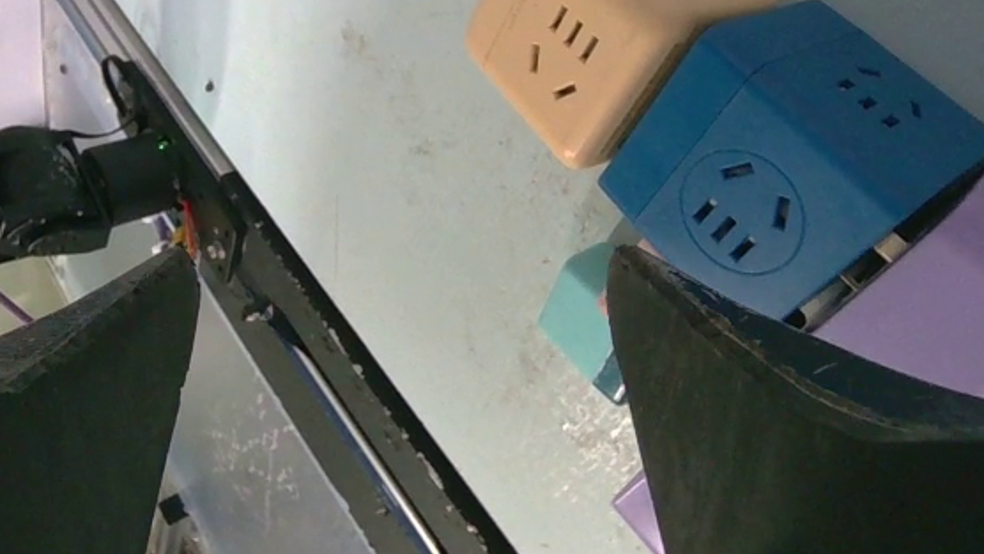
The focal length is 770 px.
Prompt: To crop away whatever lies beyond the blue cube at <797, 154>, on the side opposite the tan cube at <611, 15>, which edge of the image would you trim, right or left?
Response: right

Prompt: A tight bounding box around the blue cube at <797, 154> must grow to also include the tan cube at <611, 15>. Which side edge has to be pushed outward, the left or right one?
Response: left

